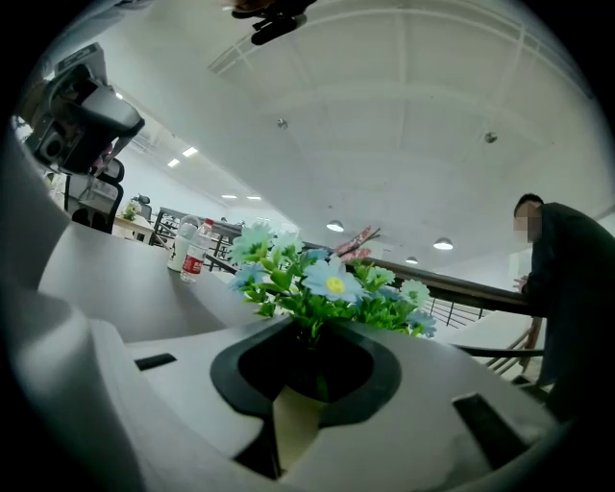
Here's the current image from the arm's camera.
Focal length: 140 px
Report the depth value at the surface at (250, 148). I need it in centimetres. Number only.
267.5
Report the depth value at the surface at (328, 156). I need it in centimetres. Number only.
317.2
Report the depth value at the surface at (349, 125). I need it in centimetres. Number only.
223.6
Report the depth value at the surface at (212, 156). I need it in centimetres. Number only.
226.9
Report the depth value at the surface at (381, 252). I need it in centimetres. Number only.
547.7
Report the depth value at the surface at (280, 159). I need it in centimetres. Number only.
336.3
